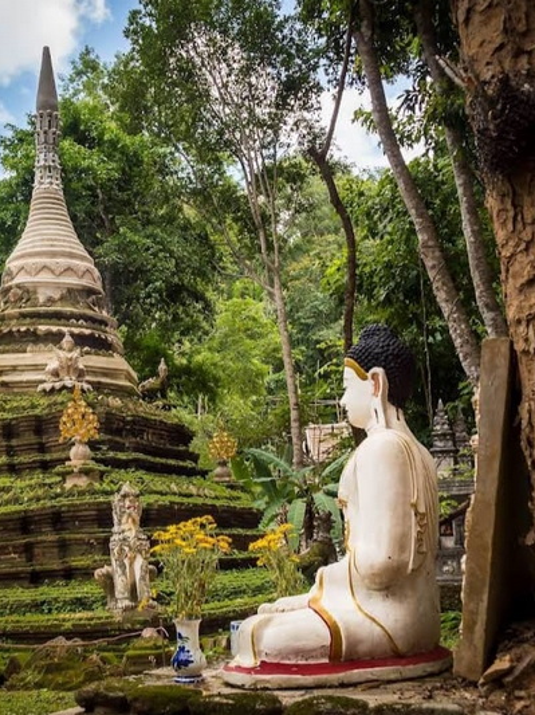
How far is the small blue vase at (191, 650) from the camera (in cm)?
502.7
